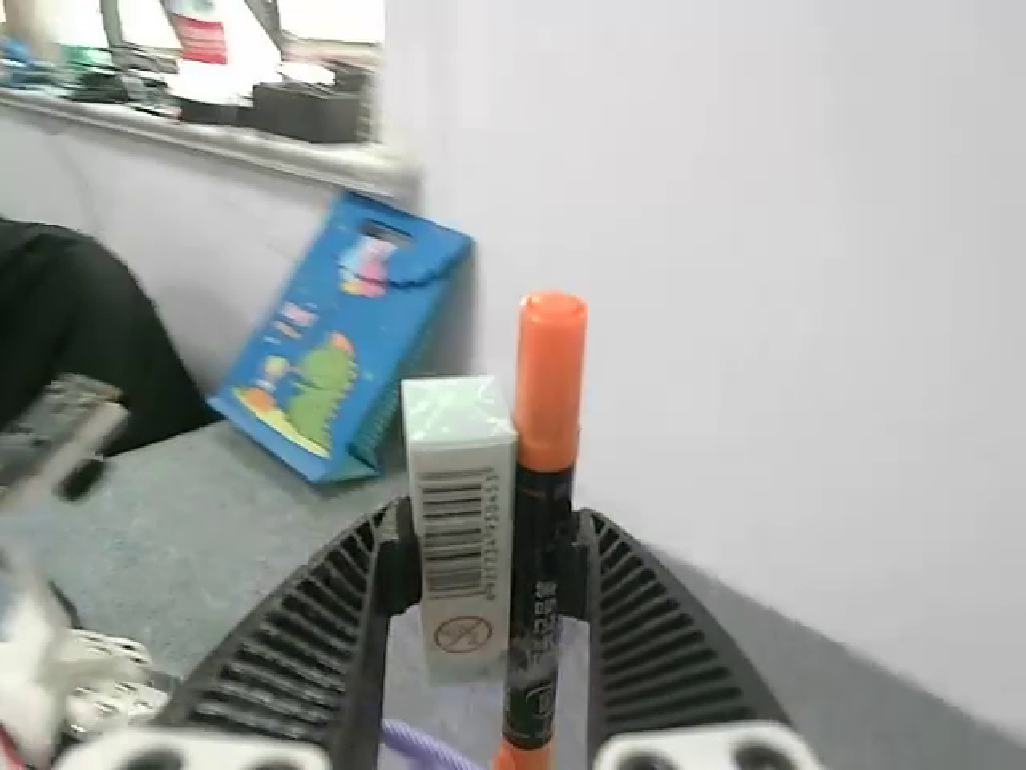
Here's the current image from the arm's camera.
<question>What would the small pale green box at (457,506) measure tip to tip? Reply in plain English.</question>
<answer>End to end, the small pale green box at (457,506) spans about 5.7 cm.</answer>
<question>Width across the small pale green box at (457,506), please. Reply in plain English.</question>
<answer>The small pale green box at (457,506) is approximately 1.6 cm in width.</answer>
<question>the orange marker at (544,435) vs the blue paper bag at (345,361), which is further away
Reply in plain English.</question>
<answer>Seen from the camera, of the orange marker at (544,435) and the blue paper bag at (345,361) the further one is the blue paper bag.</answer>
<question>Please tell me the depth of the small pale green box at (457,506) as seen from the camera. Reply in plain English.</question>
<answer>The distance between the lens and the small pale green box at (457,506) is 11.6 cm.</answer>
